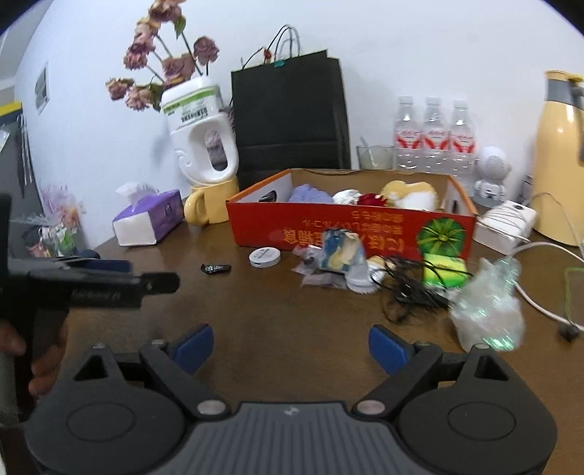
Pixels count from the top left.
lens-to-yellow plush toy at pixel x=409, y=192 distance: 39.9 cm
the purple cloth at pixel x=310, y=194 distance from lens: 49.2 cm
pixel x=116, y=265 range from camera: 22.9 cm
